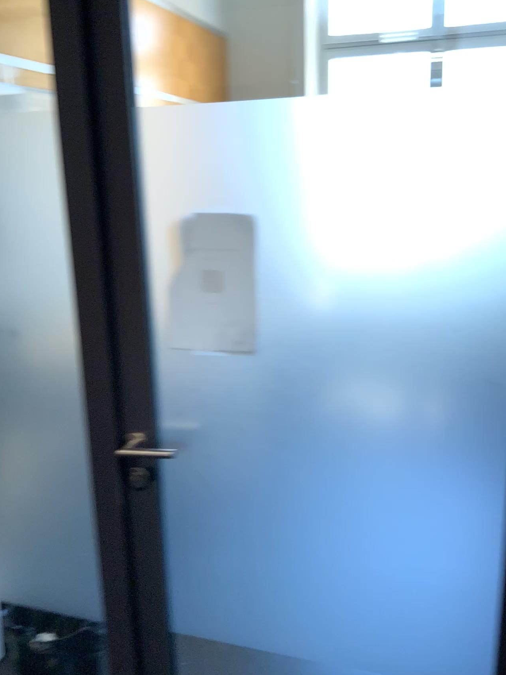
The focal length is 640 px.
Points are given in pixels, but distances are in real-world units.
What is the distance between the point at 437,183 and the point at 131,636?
1326mm

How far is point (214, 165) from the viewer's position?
1.29 metres

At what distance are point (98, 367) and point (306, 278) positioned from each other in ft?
1.70

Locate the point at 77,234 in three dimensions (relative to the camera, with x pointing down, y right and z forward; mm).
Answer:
(-226, -382, 1397)

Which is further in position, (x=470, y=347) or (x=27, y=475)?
(x=27, y=475)

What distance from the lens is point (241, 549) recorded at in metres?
1.48

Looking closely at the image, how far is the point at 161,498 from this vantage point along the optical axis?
1524mm

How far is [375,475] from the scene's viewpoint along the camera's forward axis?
1329 millimetres

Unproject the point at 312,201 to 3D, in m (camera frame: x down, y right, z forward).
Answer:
(-0.26, 0.12, 1.23)

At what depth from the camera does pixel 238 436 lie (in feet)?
4.66

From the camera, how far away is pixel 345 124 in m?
1.17

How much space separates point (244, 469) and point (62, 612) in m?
0.77

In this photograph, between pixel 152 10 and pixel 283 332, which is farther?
pixel 152 10

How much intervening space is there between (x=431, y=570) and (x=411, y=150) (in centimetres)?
85

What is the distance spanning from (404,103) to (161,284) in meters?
0.62

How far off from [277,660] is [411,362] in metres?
1.33

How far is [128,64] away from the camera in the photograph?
50.9 inches

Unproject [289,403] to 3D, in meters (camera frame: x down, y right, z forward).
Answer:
(0.14, 0.08, 1.36)

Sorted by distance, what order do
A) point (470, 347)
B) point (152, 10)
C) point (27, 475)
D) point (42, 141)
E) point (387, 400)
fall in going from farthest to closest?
point (152, 10)
point (27, 475)
point (42, 141)
point (387, 400)
point (470, 347)

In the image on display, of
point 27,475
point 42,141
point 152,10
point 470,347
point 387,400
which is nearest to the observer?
point 470,347

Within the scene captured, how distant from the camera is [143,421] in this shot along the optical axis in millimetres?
1454

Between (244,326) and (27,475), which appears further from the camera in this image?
(27,475)

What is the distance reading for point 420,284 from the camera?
120 cm
